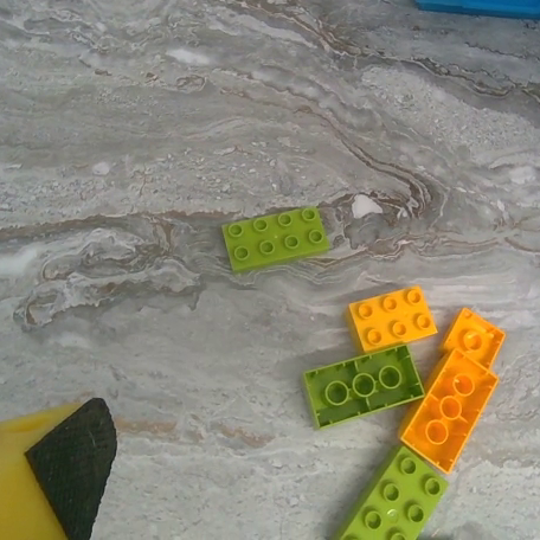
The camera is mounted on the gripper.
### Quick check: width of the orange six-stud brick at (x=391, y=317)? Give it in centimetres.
2.9 cm

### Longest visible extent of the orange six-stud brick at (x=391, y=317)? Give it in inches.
I make the orange six-stud brick at (x=391, y=317) about 2.0 in.

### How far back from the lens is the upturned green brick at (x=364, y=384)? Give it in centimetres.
It's 26.5 cm away.

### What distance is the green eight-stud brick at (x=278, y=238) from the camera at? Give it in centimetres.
I'd say 29.8 cm.

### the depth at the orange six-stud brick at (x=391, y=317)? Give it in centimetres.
It's roughly 27.9 cm from the lens.

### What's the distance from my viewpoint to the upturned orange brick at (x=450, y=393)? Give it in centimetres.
Depth: 26.9 cm.

